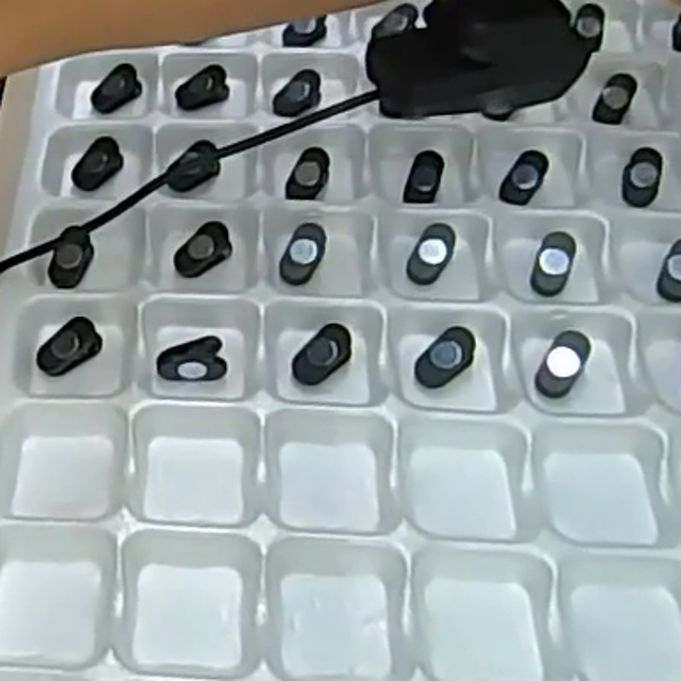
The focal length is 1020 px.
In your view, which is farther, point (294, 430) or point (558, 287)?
point (558, 287)

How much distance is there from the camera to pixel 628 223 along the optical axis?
1.311ft

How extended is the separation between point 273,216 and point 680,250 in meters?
0.146

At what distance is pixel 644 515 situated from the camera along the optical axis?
0.334 m

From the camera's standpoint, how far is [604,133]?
427mm

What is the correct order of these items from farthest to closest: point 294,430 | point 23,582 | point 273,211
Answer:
point 273,211 > point 294,430 > point 23,582

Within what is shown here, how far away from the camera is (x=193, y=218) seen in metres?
0.379

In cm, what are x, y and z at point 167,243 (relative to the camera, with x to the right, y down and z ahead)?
(-6.5, -3.7, 37.7)

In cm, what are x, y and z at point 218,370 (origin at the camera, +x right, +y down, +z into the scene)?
(-4.1, 1.0, 34.2)

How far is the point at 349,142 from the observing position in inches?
16.20

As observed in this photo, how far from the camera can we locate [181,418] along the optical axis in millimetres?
327

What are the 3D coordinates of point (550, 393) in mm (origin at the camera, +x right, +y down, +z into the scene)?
(68, 17, 357)

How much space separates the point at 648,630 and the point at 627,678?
0.016 metres

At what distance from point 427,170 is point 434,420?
0.361 feet

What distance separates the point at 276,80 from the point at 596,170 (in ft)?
0.442

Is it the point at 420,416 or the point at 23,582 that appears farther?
the point at 420,416

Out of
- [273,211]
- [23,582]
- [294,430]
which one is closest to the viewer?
[23,582]

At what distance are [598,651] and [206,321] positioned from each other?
0.159 m

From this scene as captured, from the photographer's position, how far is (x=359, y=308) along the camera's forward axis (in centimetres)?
36.0

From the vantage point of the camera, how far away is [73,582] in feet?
0.978

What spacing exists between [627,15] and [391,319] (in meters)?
0.209

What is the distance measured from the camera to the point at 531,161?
1.335 feet
